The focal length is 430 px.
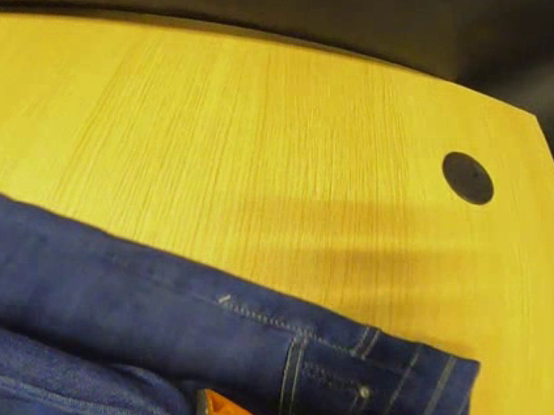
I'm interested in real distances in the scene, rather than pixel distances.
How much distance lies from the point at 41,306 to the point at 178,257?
3.40 inches

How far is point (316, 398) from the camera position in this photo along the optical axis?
8.19 inches

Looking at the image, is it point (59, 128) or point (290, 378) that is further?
point (59, 128)

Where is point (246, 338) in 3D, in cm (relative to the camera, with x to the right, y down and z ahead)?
(-1.4, 8.0, 21.8)

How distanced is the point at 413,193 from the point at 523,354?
0.167 meters

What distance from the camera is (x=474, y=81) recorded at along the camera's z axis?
1.339 feet

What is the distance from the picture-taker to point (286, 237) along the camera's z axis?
10.55 inches

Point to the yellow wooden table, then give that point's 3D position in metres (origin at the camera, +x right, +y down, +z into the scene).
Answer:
[159, 106], at (-0.088, -0.089, 0.305)

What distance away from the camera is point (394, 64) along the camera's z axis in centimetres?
39.8

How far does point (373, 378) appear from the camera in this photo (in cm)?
22.1

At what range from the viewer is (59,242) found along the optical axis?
0.733 feet

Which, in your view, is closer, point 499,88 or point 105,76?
point 105,76

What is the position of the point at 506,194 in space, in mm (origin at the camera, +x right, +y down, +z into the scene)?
(210, -15, 340)

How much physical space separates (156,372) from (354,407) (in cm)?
11.2

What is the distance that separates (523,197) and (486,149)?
6.1 cm

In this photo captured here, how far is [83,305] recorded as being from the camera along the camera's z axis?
20.6 cm

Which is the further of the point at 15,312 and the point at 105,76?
the point at 105,76

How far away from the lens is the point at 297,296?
24.7 cm
